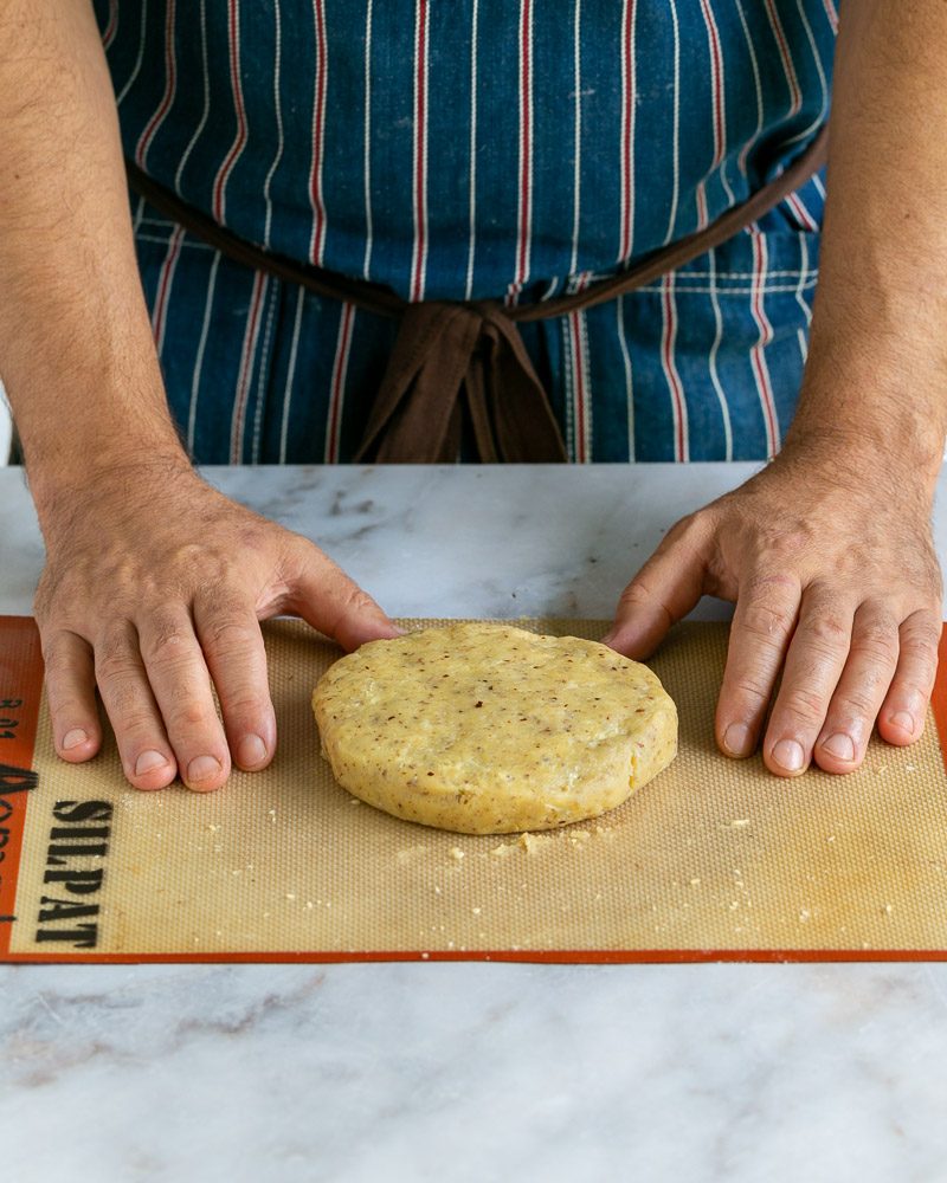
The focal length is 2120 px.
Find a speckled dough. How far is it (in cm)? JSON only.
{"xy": [494, 729], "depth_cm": 91.3}
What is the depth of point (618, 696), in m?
0.935
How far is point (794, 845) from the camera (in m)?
0.893
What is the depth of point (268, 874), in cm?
88.4
